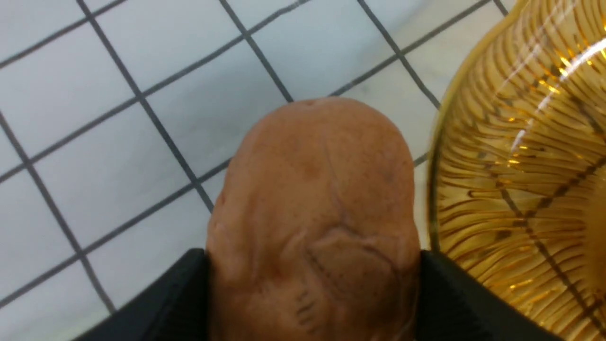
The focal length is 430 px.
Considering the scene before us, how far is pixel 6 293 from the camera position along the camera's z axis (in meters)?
0.157

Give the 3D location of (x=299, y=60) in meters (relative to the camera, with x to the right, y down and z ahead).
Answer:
(-0.003, -0.048, 0.179)

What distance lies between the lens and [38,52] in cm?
17.3

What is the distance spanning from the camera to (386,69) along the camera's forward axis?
7.08 inches

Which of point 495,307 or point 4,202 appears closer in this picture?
point 495,307

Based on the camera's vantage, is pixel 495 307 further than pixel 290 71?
No

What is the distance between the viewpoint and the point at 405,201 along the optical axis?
4.17 inches

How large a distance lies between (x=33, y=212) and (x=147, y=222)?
0.043m

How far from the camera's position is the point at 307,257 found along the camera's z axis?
95 mm

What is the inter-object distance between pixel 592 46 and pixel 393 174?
0.380 feet

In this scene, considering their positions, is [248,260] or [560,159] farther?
[560,159]

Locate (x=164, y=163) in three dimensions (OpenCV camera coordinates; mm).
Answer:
(-55, -5, 168)

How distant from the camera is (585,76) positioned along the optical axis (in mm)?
163

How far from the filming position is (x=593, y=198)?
163 mm

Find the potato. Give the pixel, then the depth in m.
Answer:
[317, 204], 0.097 m

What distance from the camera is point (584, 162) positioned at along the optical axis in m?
0.163

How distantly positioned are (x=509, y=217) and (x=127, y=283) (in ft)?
0.473

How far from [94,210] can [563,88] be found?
0.184 metres
